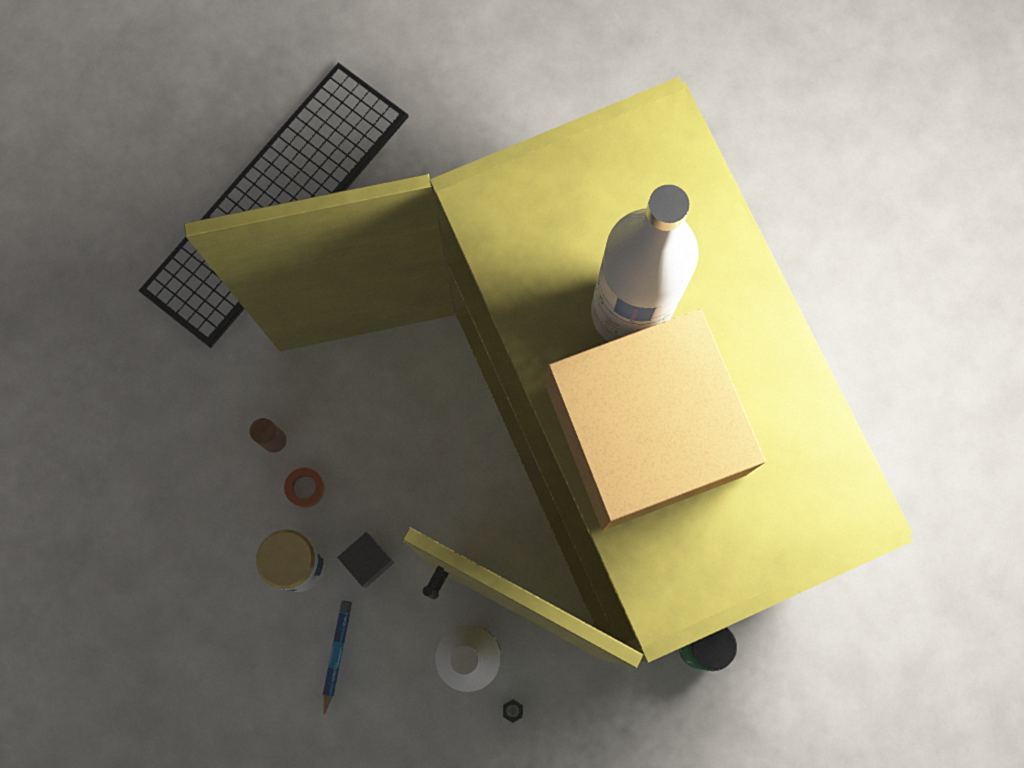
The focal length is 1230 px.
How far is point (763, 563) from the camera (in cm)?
114.5
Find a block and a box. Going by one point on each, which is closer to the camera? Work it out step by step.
Block: at (365, 560), depth ≈ 159.5 cm
Box: at (652, 419), depth ≈ 107.4 cm
Comparison: 107.4 < 159.5
Closer to the camera: box
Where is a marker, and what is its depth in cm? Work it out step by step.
Location: (336, 653)
Edges: (324, 714), (346, 601)
Apparent span = √((346 - 324)² + (714 - 601)²) = 115 px
Physical span ≈ 14.6 cm
Distance from the camera = focal length · physical span / apparent span = 1230 · 14.6 / 115 = 156.2 cm
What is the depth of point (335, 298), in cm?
151.4
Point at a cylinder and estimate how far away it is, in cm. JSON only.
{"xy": [268, 435], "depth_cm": 159.7}
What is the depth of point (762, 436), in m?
1.17
